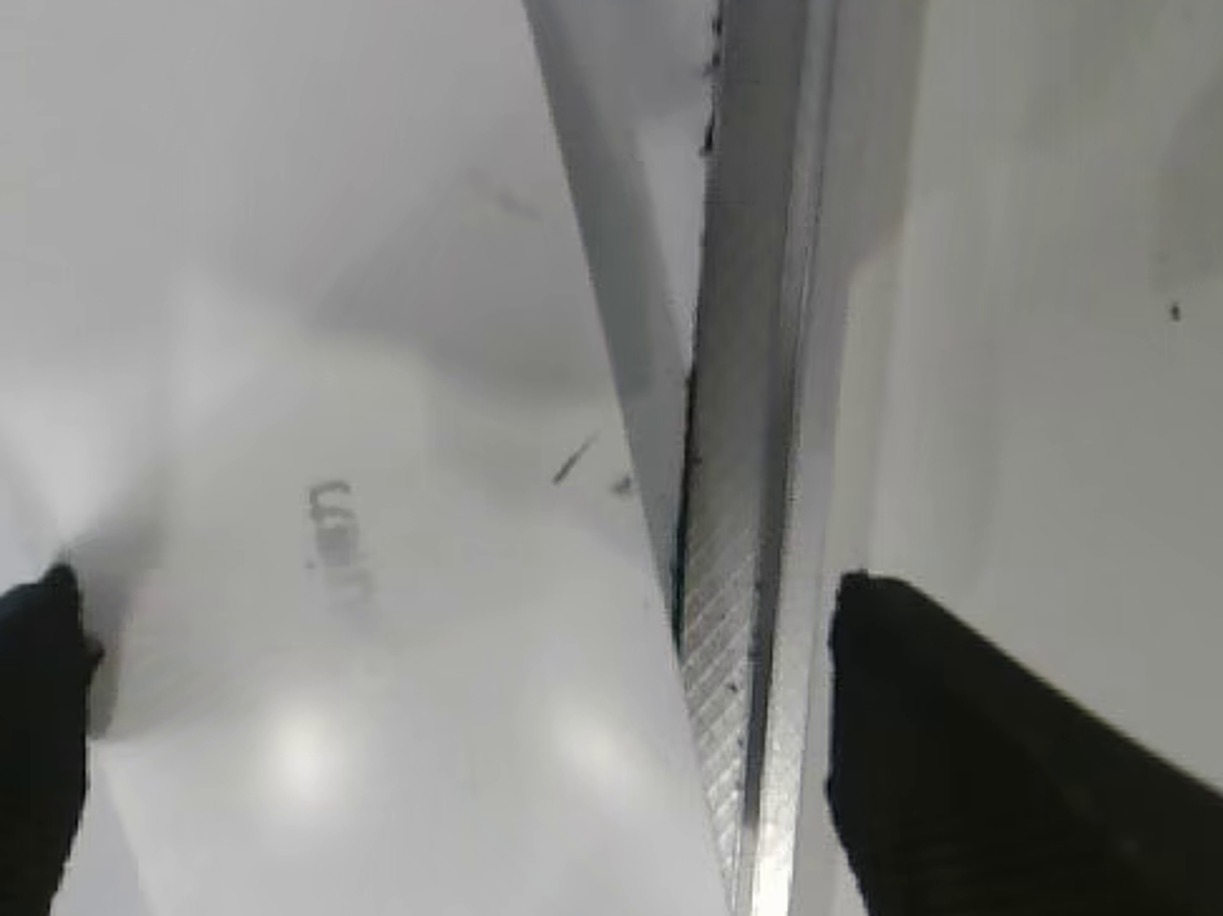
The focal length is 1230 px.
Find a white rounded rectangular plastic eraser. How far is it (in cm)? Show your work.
Location: (245, 207)
Edge pixels: (78, 564), (621, 432)
Size in the image = √((621 − 78)² + (564 − 432)²) = 559 px
True size ≈ 5.9 cm
Depth = focal length × true size / size in the image = 1230 × 5.9 / 559 = 13.0 cm
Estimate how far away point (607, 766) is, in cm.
13.8
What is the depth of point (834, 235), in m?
0.162
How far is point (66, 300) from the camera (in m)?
0.126
